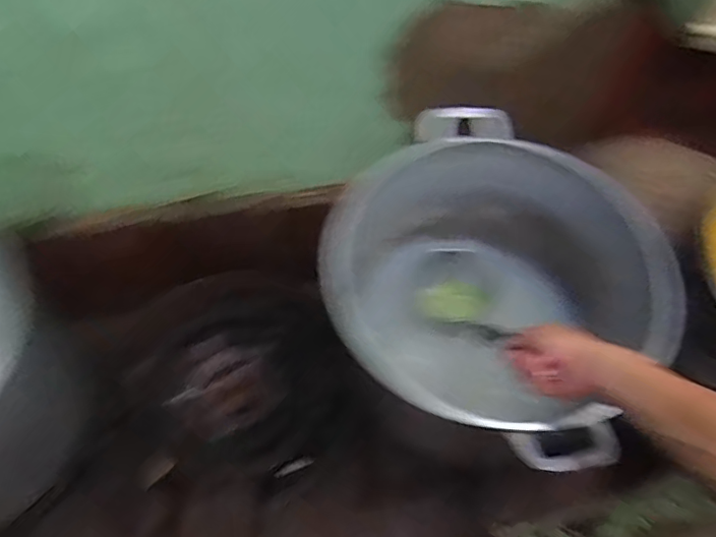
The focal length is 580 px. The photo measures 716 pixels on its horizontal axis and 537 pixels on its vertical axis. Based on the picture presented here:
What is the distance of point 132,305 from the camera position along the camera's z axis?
1.07m

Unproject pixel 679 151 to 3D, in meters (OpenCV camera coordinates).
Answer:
(0.589, -0.215, 1.022)

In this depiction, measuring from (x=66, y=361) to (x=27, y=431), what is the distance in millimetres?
122

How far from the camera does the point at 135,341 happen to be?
3.508ft

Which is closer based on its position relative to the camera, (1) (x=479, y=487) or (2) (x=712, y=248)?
(2) (x=712, y=248)

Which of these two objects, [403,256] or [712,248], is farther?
[403,256]

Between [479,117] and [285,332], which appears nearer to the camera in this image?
[479,117]

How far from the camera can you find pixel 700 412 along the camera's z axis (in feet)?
1.52

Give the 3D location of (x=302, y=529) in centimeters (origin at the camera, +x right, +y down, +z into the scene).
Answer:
(-9.6, 45.6, 101.8)

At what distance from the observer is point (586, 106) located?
0.98 metres

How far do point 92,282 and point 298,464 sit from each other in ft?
1.59

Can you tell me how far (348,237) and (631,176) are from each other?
0.55 meters

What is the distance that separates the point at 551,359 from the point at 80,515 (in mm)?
824

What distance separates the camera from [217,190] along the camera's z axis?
1014 mm

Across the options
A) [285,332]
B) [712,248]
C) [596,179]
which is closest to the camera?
[712,248]

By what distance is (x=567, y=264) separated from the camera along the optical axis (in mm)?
958

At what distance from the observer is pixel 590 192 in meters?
0.85

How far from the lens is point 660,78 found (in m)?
0.86

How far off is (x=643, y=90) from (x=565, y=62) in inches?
5.31

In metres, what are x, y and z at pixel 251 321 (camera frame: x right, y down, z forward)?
(-0.200, 0.101, 1.108)

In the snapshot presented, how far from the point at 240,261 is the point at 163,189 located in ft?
0.61

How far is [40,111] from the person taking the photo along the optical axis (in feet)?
2.92

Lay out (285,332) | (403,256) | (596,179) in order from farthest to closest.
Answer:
(285,332)
(403,256)
(596,179)
